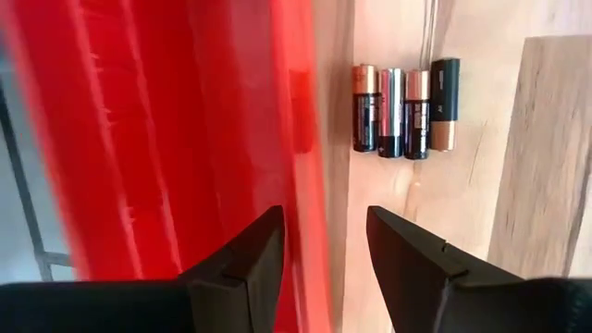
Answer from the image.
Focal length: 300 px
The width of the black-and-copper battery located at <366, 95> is 1.4 centimetres.
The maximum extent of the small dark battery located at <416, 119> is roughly 5.0 centimetres.
